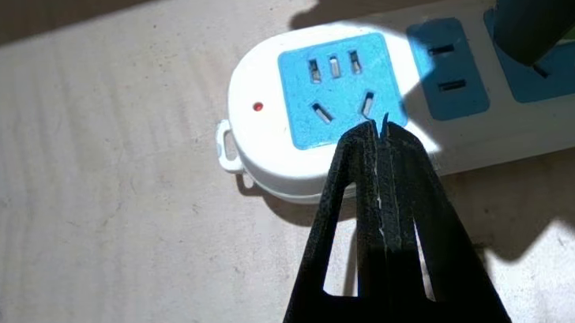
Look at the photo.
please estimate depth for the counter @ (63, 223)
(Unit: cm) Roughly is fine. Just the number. 22
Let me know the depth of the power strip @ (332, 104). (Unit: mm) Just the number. 153
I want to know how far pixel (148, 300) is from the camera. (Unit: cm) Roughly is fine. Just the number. 20
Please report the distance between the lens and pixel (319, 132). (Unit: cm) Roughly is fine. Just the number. 15
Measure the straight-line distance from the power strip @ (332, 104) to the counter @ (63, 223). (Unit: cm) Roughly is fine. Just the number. 13
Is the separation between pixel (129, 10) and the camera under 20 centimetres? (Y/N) N
